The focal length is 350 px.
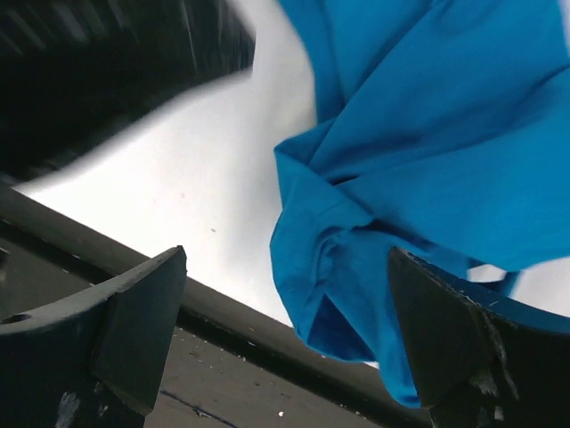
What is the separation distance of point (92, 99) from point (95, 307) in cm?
4.8

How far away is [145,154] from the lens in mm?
265

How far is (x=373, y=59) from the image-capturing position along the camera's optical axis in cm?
22.9

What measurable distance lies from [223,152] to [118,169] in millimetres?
84

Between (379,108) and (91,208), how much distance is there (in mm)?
226

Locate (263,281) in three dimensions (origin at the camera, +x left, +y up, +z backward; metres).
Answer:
(0.018, -0.054, -0.273)

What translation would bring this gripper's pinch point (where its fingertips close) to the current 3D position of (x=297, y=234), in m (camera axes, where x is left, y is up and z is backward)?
(-0.007, 0.003, -0.060)

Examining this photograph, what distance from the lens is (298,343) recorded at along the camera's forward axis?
28.1 centimetres

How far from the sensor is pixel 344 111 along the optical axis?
0.205m

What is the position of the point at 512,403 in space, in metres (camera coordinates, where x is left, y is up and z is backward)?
(-0.046, -0.039, -0.070)

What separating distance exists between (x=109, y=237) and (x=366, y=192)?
205 millimetres

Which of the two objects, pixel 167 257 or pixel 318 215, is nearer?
pixel 167 257

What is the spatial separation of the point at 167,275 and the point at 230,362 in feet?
0.602

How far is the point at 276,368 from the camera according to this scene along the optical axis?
28.5cm

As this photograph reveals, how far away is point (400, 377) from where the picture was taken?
0.181 metres

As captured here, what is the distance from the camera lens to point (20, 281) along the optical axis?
288 millimetres

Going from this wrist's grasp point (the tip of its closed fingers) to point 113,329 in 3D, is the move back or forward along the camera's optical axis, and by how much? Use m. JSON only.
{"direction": "back", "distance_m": 0.059}

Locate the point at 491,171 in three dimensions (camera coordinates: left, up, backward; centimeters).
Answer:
(-10.3, 2.0, -17.7)

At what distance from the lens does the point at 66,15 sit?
64mm

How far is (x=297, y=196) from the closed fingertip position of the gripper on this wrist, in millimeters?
59

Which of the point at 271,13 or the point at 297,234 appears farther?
the point at 271,13

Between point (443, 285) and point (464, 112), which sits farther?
point (464, 112)

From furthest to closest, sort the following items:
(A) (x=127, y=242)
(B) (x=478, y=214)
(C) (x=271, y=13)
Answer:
(A) (x=127, y=242) → (C) (x=271, y=13) → (B) (x=478, y=214)

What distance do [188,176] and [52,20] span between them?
0.674 ft

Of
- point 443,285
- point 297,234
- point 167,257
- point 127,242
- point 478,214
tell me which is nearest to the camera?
point 443,285

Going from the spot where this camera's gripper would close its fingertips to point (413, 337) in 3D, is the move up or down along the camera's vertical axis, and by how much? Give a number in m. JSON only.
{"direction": "down", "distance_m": 0.027}

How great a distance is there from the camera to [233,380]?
11.27 inches
